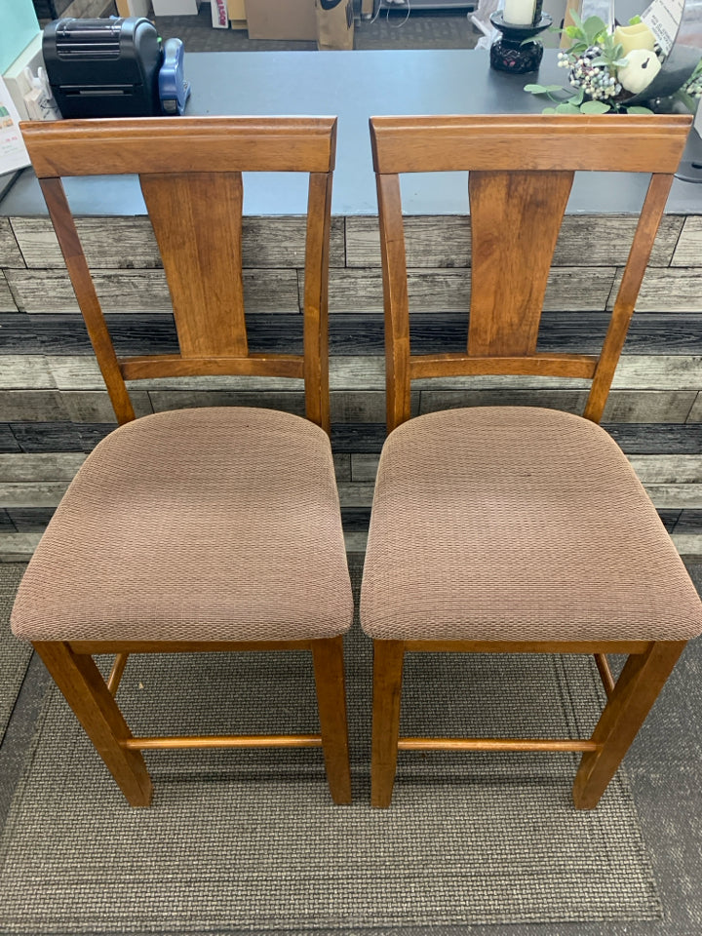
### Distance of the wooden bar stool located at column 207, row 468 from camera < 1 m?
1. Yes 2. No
2

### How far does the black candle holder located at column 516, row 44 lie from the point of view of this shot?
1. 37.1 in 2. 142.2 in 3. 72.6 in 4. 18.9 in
3

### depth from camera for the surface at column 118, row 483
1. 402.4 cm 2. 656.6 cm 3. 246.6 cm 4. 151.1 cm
4

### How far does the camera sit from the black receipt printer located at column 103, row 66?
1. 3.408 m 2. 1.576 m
2

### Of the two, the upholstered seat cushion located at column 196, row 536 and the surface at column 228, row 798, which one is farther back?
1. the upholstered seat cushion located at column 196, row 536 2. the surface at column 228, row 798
2

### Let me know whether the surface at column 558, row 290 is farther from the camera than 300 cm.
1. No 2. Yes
1

